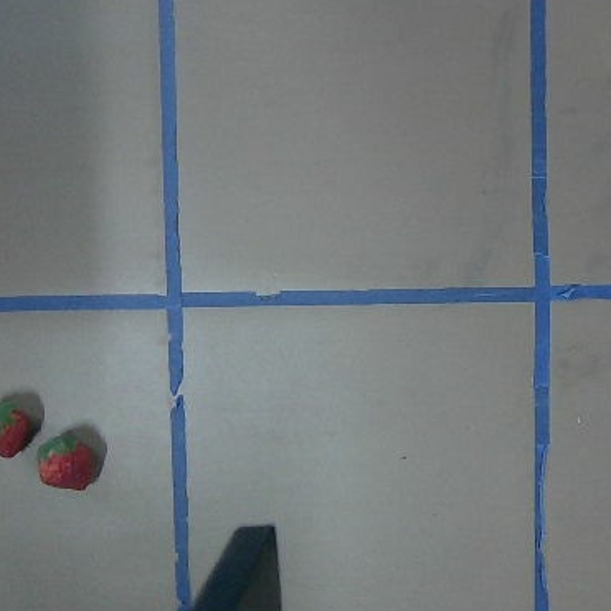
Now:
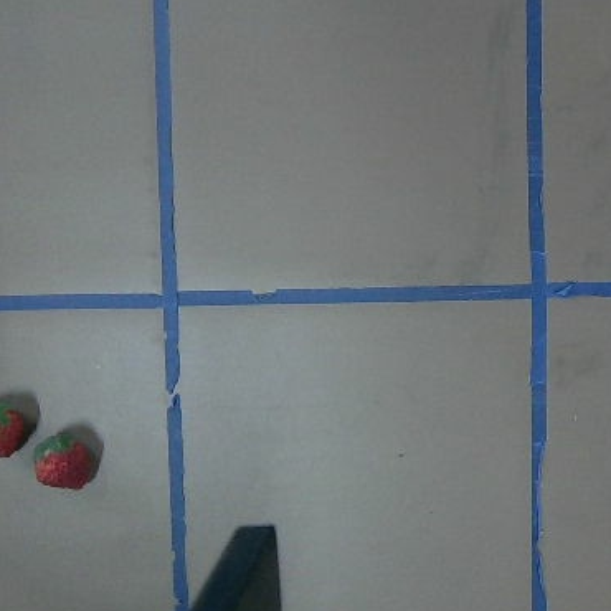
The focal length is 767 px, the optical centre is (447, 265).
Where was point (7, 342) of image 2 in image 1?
[11, 343]
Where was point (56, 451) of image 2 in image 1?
[60, 452]
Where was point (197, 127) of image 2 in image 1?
[201, 129]
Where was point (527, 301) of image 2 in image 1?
[530, 304]
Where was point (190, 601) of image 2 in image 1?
[192, 602]
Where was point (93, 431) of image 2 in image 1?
[96, 432]
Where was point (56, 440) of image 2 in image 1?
[60, 440]
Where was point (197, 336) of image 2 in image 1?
[200, 337]
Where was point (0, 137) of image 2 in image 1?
[5, 138]
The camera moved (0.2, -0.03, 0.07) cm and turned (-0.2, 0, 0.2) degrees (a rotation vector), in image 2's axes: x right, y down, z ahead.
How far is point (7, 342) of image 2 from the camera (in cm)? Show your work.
In image 1: (11, 343)
Lens distortion: small
With the camera's turn undone = (11, 343) rotated by (0.2, 0, -0.2) degrees = (11, 342)
Disparity in x = 11 − 7 = 4 px, too small to triangulate
Depth ≈ 50.5 cm
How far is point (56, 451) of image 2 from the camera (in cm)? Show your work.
In image 1: (60, 452)
Lens distortion: small
With the camera's turn undone = (60, 452) rotated by (0.2, 0, -0.2) degrees = (61, 451)
Disparity in x = 61 − 56 = 5 px, too small to triangulate
Depth ≈ 48.7 cm
